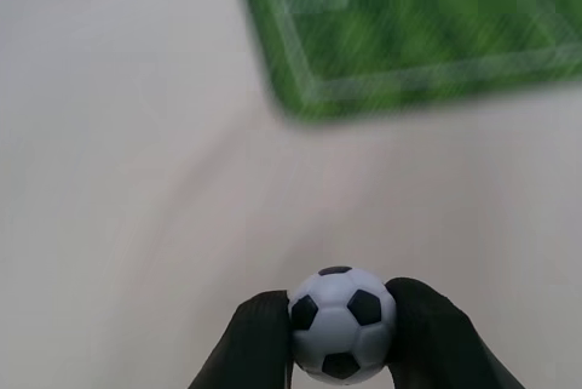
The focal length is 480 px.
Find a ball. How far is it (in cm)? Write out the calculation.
Position in the image: (344, 322)
Edges: (337, 268), (350, 384)
Size in pixels = √((350 − 337)² + (384 − 268)²) = 117 px
True size ≈ 2.2 cm
Depth = focal length × true size / size in pixels = 480 × 2.2 / 117 = 9.0 cm
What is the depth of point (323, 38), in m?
0.181
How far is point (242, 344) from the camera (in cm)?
7.4
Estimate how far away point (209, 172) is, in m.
0.154
